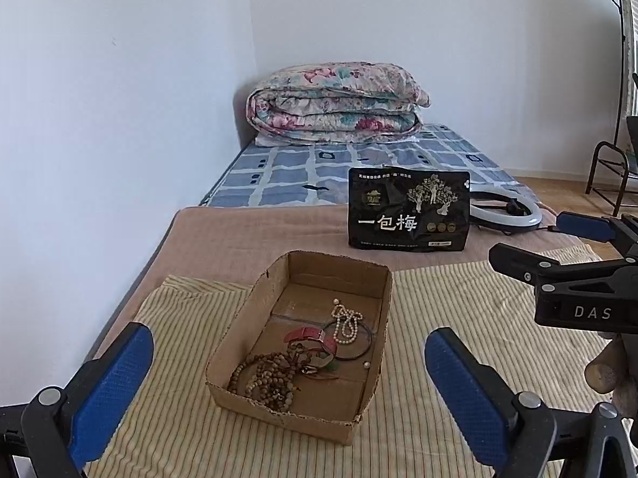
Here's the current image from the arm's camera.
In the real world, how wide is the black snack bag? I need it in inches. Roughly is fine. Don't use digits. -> six inches
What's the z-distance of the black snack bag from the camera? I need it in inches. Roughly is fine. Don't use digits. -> twenty-three inches
